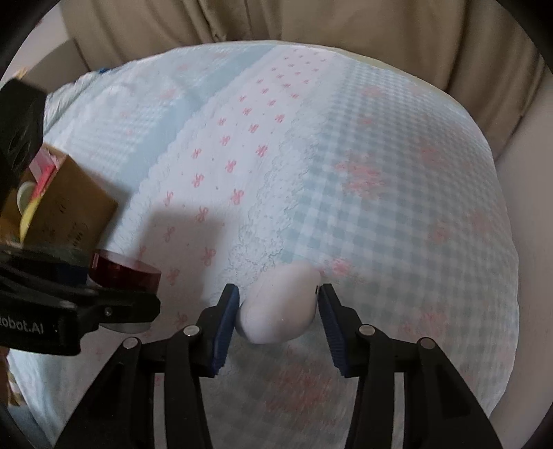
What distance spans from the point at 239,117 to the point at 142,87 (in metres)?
0.333

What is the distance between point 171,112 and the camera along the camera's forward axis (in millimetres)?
257

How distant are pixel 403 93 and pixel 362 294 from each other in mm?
361

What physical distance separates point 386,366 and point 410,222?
16.0cm

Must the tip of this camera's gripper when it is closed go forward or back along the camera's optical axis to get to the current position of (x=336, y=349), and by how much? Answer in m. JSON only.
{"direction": "back", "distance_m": 0.052}

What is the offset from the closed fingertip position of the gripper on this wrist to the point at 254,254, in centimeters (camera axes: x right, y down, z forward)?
(-1.9, -2.0, 3.8)

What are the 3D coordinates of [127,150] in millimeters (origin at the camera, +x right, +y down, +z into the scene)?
(-214, -118, 230)

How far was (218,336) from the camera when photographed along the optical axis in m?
0.074

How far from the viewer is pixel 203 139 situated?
22.3 centimetres

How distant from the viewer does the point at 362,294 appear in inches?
5.90

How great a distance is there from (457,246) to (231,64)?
48.1 cm

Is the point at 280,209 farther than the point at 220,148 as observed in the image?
No

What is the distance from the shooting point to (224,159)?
208 millimetres

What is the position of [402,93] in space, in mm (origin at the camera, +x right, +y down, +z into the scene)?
(227, -255, 271)

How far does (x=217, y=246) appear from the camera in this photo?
17.1cm

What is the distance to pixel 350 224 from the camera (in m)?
0.173

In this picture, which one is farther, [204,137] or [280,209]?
[204,137]

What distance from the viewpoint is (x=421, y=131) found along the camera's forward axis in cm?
22.7

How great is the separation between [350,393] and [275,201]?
17.2 cm

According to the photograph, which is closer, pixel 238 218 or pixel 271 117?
pixel 238 218

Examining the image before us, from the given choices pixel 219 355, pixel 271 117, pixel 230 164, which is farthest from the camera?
pixel 271 117

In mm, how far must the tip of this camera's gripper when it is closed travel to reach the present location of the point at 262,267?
37

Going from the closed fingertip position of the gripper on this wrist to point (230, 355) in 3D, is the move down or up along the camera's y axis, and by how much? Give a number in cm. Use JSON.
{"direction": "down", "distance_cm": 5.4}

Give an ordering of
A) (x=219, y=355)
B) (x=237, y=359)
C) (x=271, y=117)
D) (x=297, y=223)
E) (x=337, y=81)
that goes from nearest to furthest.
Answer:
(x=219, y=355), (x=237, y=359), (x=297, y=223), (x=271, y=117), (x=337, y=81)

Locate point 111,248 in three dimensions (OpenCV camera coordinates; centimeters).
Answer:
(-17.5, 1.6, 17.4)

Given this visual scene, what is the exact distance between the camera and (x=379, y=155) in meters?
0.205

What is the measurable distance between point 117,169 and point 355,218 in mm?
296
